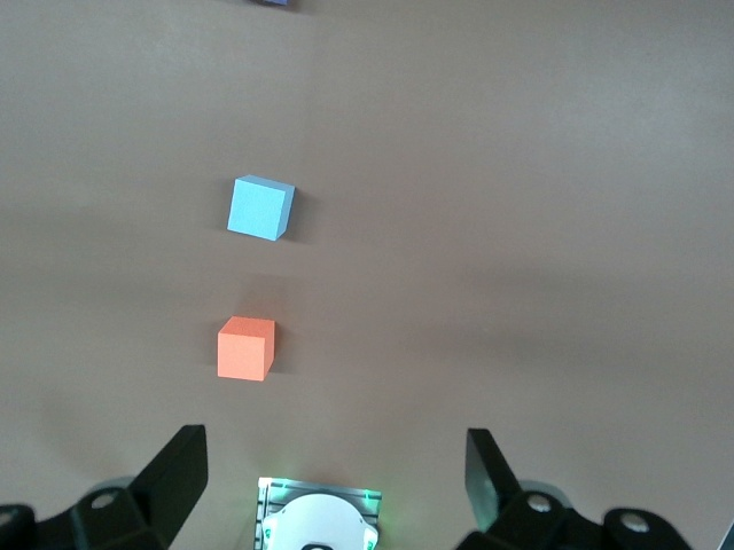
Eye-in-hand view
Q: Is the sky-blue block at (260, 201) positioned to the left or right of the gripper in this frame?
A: left
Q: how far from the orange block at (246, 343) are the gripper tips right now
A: 43.0 cm
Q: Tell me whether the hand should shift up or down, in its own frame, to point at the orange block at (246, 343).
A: down
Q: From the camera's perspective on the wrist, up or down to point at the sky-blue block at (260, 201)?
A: up
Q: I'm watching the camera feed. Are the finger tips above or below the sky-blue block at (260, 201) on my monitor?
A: below
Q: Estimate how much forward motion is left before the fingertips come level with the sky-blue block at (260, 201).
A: 36.1 cm
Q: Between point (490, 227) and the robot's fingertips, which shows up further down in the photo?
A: the robot's fingertips
